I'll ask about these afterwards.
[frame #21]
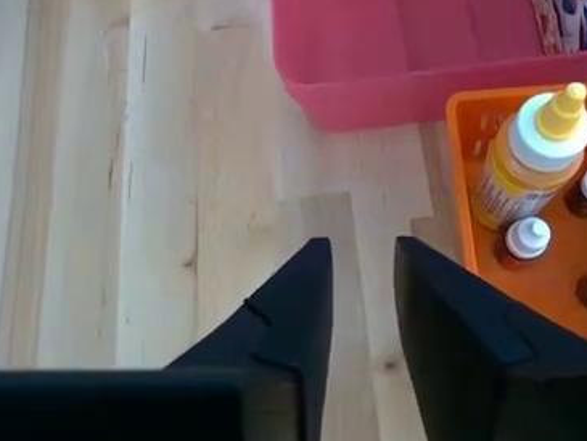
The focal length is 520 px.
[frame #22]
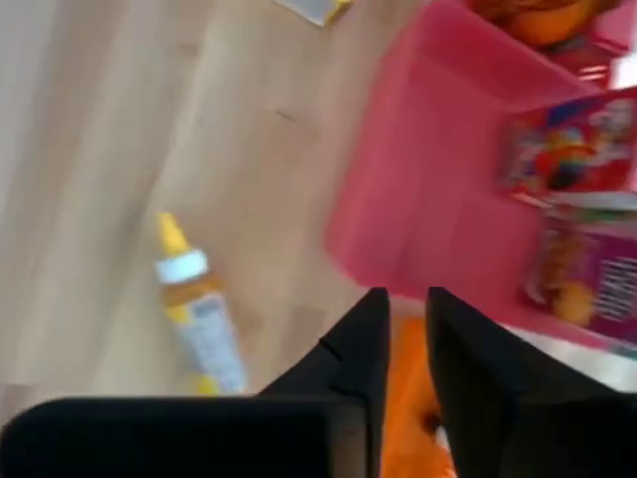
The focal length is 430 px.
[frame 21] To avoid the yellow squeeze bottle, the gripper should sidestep left.
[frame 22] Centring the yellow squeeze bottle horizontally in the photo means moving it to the right.
